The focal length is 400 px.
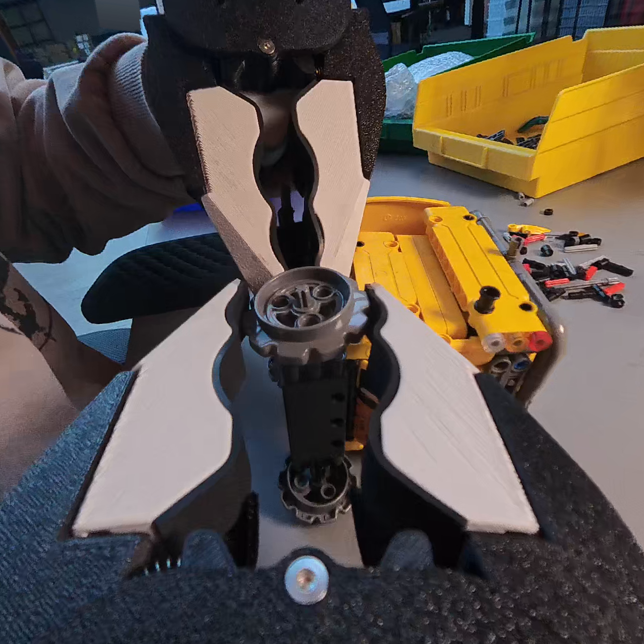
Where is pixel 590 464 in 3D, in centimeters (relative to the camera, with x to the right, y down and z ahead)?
(12.8, 6.9, 19.6)

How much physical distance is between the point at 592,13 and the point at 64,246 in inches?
228.59

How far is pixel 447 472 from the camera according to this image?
0.231ft

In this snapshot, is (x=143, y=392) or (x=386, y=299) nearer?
(x=143, y=392)

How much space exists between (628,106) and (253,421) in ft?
1.492

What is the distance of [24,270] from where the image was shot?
51.6 cm

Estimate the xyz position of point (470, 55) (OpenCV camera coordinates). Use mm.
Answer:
(265, -481, 729)

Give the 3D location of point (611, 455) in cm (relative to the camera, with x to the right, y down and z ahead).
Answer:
(14.0, 6.5, 19.9)

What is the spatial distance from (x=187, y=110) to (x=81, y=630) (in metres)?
0.156

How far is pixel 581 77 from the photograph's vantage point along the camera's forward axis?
593mm

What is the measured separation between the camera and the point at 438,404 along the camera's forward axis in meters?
0.084

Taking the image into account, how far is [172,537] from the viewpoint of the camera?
63 mm

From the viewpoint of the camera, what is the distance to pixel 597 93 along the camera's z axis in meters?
0.366

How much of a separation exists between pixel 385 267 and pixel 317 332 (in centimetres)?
8.6

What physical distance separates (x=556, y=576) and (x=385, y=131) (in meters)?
0.627

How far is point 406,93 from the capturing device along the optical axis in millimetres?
564

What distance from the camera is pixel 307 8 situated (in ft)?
0.511

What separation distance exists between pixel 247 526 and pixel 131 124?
254 millimetres

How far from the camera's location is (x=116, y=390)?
0.279 feet
